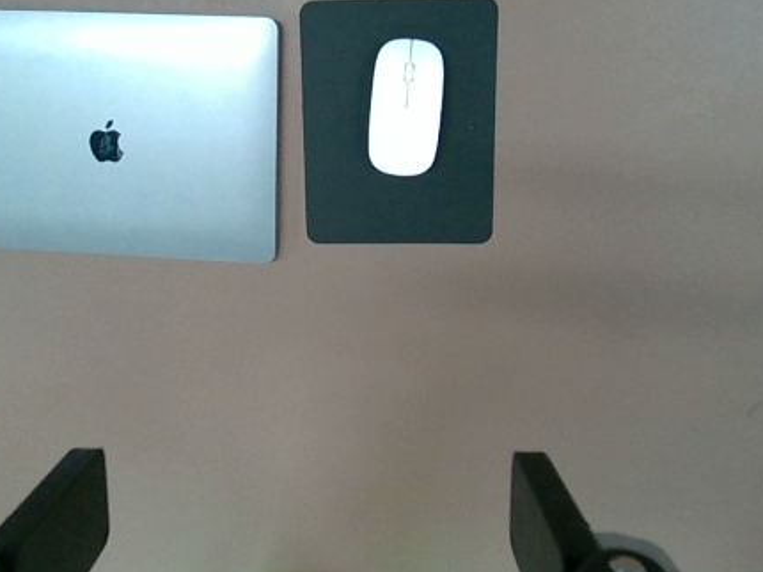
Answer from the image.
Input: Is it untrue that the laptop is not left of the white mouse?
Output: yes
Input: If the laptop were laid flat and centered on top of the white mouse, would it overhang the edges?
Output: yes
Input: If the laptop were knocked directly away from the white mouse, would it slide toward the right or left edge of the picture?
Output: left
